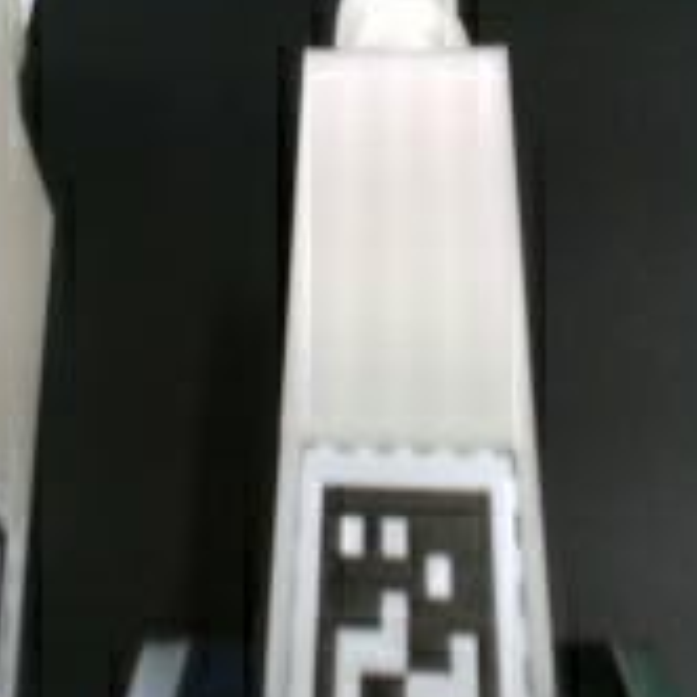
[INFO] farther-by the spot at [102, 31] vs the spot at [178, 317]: 23 mm
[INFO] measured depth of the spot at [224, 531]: 111 mm
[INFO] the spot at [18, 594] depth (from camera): 104 mm
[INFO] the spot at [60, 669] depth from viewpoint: 104 mm
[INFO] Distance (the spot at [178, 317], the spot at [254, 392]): 17 mm
